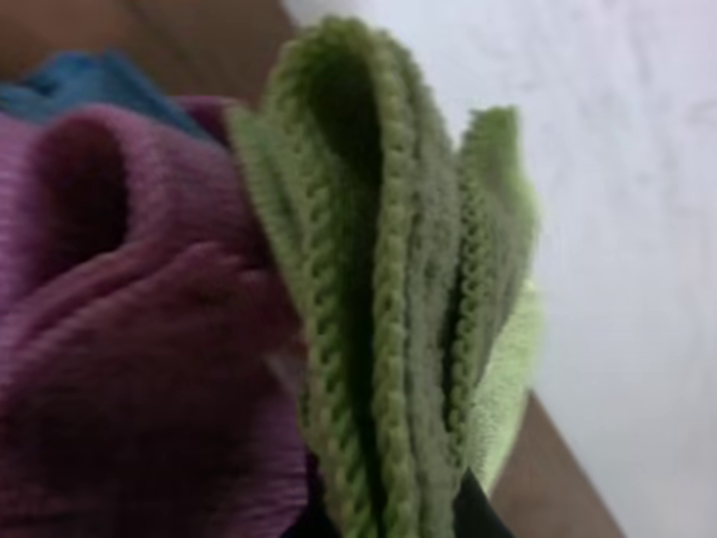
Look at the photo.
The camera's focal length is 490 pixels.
The spot at column 342, row 105 sits 8 centimeters from the camera.
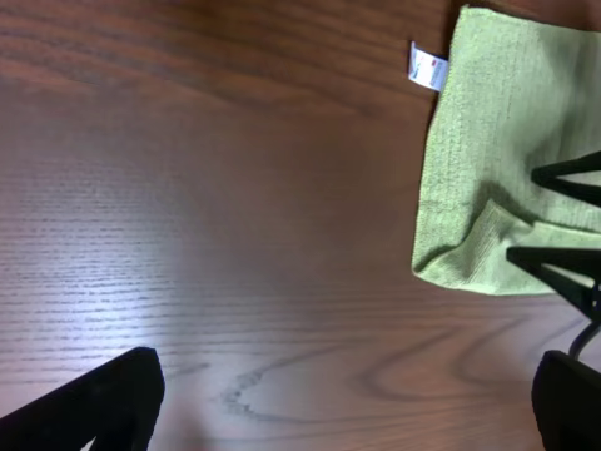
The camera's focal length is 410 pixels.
The spot at column 438, row 298 sits 35 centimeters from the camera.
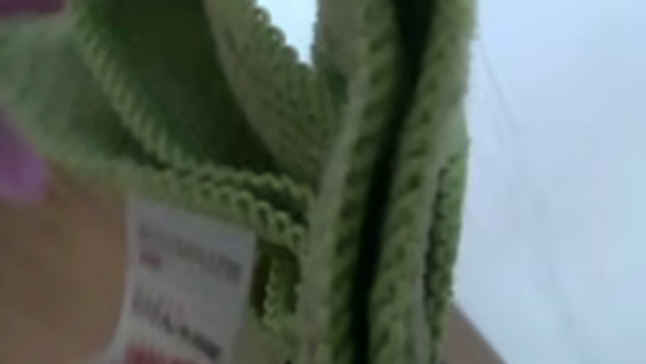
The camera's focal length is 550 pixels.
The spot at column 476, row 337 sits 83 centimeters from the camera.
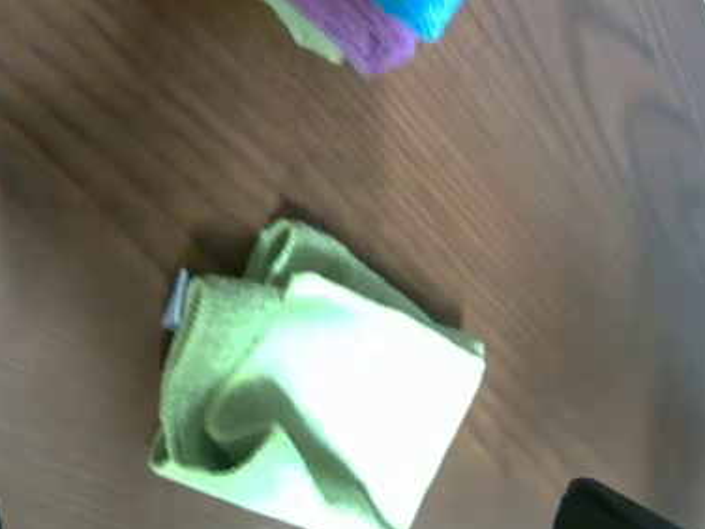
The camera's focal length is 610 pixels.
The spot at column 203, row 246 sits 24 centimeters from the camera.
